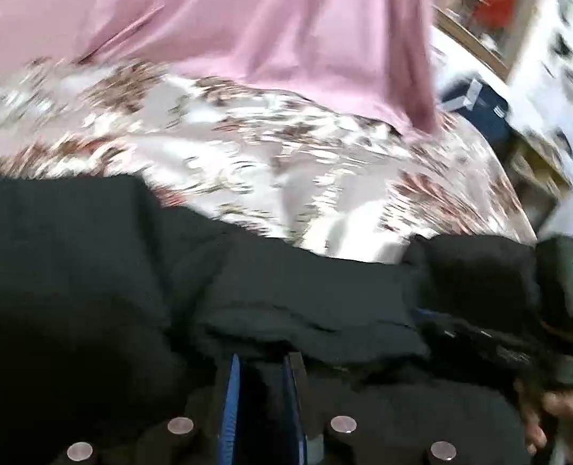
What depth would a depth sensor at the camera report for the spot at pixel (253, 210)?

32.6 centimeters.

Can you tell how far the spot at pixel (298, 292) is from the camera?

17.3 centimeters.

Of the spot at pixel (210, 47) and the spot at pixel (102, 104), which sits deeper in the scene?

The spot at pixel (210, 47).

